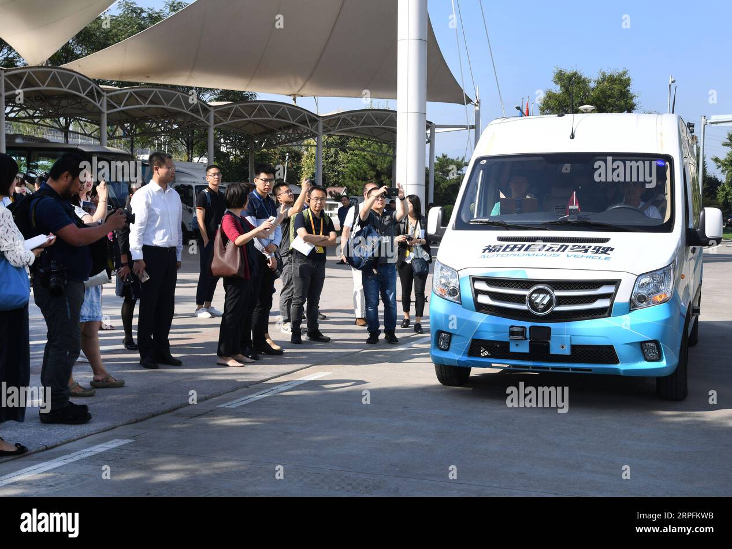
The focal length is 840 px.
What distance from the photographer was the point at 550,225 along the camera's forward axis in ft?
24.5

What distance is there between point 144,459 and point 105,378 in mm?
2368

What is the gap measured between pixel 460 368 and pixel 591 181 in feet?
7.02

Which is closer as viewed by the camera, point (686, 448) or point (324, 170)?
point (686, 448)

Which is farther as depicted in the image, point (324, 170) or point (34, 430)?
point (324, 170)

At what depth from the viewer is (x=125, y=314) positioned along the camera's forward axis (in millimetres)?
9386

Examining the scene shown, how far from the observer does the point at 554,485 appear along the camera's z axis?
4.91 metres

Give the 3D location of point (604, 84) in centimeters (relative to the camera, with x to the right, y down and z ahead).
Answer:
(1712, -1365, 6011)

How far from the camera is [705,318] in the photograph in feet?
43.9

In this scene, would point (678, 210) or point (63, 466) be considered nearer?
point (63, 466)

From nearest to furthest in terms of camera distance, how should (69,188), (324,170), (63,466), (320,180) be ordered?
(63,466) → (69,188) → (320,180) → (324,170)

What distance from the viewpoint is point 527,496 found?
470cm

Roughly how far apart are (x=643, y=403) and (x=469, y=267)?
1916 millimetres

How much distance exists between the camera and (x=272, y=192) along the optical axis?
41.2 ft

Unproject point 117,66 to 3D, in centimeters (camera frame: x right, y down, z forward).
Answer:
(-930, -778, 3131)

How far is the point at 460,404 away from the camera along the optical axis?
280 inches

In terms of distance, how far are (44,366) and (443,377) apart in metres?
3.45

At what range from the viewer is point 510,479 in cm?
500

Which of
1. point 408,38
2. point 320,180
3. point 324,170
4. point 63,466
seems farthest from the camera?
point 324,170

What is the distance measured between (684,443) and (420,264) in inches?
228

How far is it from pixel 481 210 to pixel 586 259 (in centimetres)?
147

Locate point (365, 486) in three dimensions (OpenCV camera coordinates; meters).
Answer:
(0.00, 1.22, 4.82)

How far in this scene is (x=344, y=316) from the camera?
12930mm
